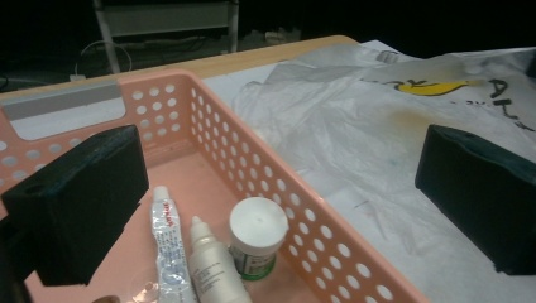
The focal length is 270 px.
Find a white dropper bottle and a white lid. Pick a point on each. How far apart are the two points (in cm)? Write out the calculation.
White dropper bottle: at (218, 284), depth ~ 17.6 cm
White lid: at (259, 222), depth ~ 18.7 cm
Offset across the image ~ 4.6 cm
Depth offset = 18.7 - 17.6 = 1.1 cm
Distance = sqrt(offset across the image**2 + depth offset**2) = sqrt(4.6**2 + 1.1**2) = 4.7 cm
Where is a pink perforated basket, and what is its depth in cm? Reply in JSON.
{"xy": [216, 167], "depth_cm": 27.6}
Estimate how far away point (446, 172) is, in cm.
7.2
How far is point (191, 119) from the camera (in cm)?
29.0
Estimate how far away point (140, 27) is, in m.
1.447
